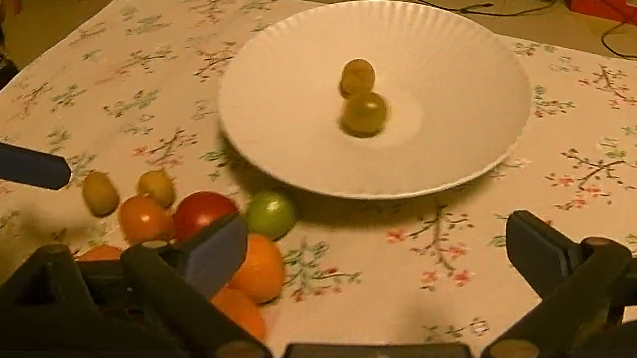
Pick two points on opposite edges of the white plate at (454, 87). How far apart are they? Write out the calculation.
Actual span ≈ 20.4 cm
Edges: (219, 99), (531, 99)
Apparent span = 531 − 219 = 312 px
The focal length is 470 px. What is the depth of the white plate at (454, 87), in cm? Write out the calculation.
Depth = focal length × actual span / apparent span = 470 × 20.4 / 312 = 30.7 cm
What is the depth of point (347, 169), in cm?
27.8
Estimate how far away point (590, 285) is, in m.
0.077
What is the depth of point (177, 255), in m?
0.101
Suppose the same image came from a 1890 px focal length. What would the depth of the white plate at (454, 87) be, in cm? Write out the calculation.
Depth = focal length × actual span / apparent span = 1890 × 20.4 / 312 = 123.6 cm
